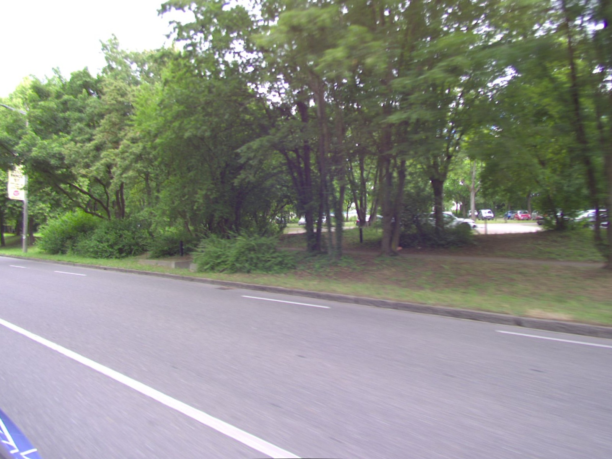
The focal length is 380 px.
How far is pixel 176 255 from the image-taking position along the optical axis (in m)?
20.7

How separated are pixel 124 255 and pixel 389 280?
1743 centimetres

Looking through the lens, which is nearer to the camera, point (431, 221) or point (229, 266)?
point (229, 266)

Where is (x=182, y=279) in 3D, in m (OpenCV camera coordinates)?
(-4.34, 1.69, 13.36)

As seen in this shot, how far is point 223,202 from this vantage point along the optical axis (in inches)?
665

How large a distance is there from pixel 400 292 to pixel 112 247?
1870cm

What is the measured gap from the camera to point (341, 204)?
13.3 metres

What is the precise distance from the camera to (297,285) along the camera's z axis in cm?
1093

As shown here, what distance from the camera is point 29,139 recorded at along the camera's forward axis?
24.4 m

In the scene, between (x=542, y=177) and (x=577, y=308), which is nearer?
(x=577, y=308)

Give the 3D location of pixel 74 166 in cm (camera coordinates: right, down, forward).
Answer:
(-1362, -360, 2222)

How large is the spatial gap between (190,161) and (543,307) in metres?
12.4

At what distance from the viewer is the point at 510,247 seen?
1657cm

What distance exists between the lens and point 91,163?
20.3m

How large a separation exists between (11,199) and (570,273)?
119 feet

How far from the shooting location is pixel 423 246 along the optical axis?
18842mm

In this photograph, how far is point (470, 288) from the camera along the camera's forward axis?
9.73 metres

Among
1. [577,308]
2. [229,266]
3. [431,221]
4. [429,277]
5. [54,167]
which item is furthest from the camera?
[54,167]

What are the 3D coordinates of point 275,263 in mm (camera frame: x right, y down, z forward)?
(-1079, 1186, 13677)

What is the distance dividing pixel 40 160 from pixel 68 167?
5.21 feet

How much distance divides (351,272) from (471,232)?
812 centimetres

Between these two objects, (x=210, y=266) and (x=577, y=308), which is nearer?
(x=577, y=308)

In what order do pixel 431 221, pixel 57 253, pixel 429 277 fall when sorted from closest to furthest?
pixel 429 277 < pixel 431 221 < pixel 57 253
